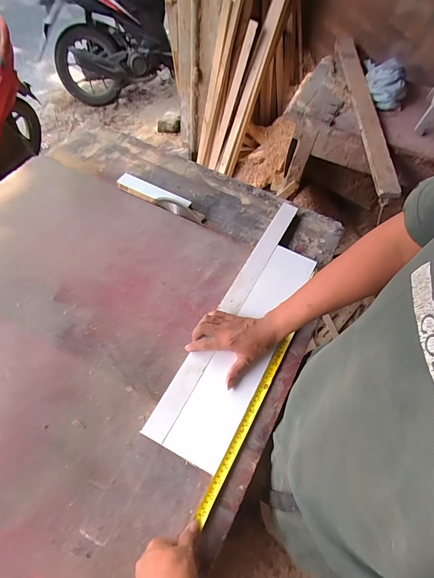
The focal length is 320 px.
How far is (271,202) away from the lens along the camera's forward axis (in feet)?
2.822

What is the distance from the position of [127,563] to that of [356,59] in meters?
1.872

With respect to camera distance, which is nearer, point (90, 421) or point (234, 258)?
point (90, 421)

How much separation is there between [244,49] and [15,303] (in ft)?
4.668

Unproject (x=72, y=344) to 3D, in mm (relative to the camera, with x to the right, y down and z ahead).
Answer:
(-281, 111, 608)

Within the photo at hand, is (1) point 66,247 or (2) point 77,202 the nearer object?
(1) point 66,247

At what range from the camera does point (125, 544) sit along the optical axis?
1.416 feet

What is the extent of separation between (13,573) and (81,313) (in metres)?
0.426

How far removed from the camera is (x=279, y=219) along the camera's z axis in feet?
2.637

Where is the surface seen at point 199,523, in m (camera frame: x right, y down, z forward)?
(-0.027, 0.350, 0.431)

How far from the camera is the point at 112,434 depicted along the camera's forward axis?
0.518 meters

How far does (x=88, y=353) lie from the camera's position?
0.600m

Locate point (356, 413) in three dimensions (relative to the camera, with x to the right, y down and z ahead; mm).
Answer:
(132, 119, 286)

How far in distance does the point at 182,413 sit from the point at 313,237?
53.3 cm

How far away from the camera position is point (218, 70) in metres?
1.671

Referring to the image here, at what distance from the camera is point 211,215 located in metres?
0.832

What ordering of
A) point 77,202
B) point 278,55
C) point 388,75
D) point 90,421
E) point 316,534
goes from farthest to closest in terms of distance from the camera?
point 278,55 > point 388,75 > point 77,202 > point 90,421 > point 316,534

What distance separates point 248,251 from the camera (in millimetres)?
772

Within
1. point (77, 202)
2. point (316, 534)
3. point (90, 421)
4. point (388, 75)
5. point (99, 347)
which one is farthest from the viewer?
point (388, 75)

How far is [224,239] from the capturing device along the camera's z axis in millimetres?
792

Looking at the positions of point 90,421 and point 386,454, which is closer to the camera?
point 386,454

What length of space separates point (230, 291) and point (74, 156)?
0.635 meters

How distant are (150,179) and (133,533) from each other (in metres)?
0.808
